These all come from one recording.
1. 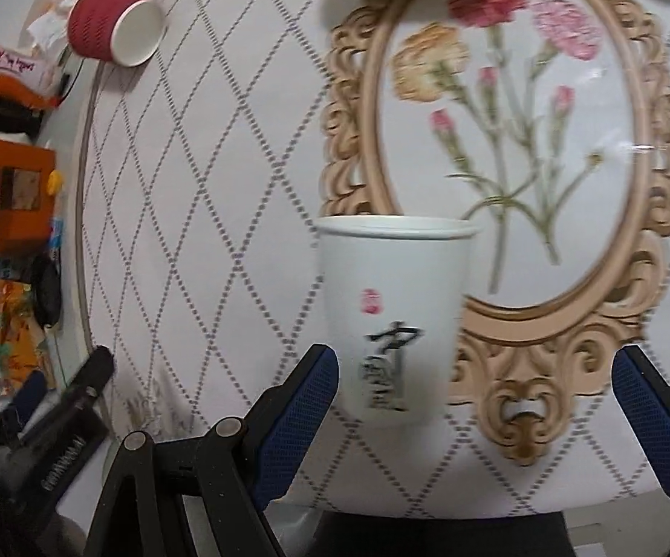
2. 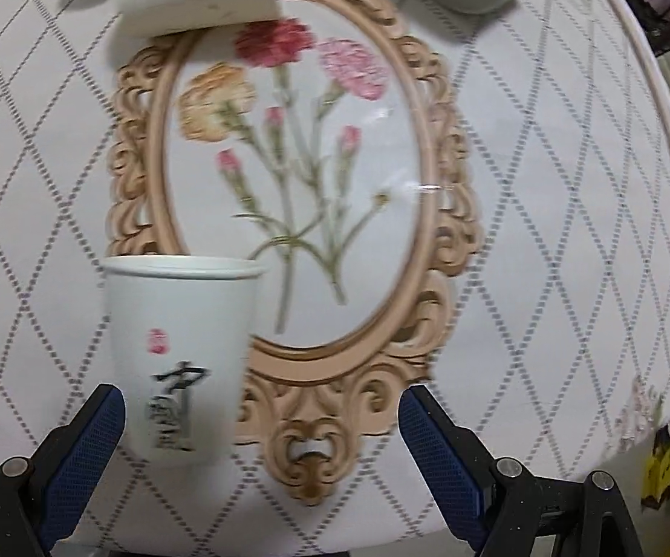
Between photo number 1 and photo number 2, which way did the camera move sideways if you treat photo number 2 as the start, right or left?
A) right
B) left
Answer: B)
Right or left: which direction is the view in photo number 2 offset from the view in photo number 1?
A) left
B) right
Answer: B)
